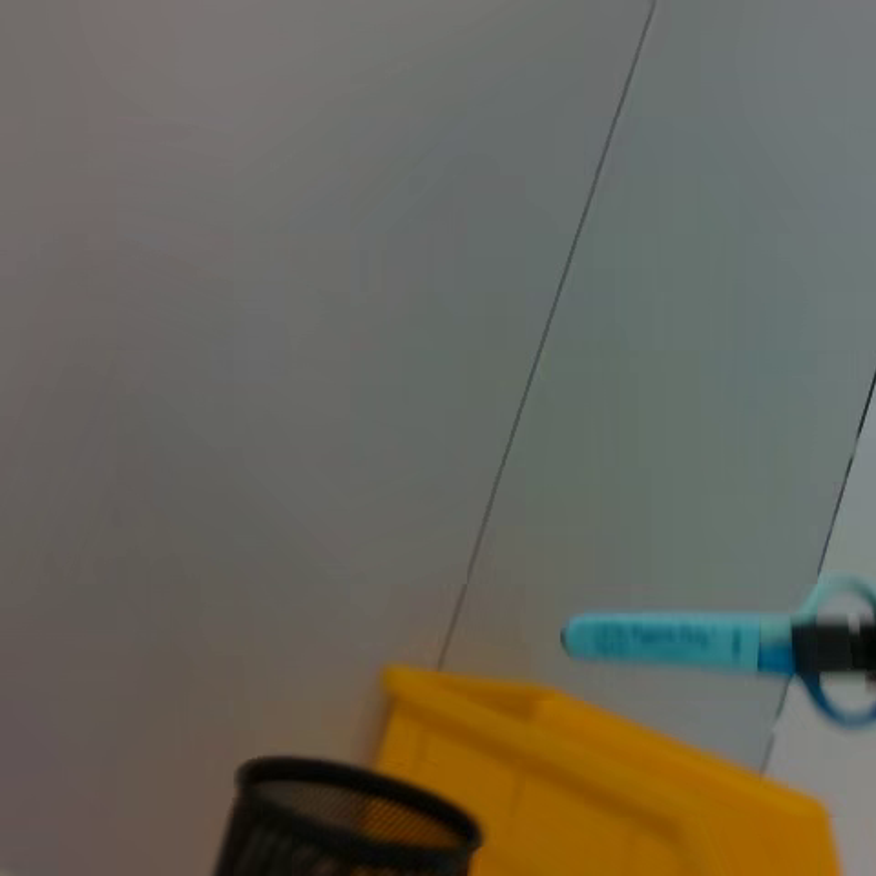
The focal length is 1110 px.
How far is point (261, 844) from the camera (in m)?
0.34
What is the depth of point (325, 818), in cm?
39.4
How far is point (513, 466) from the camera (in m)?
0.60
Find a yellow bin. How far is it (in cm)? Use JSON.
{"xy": [577, 792], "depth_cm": 47.6}
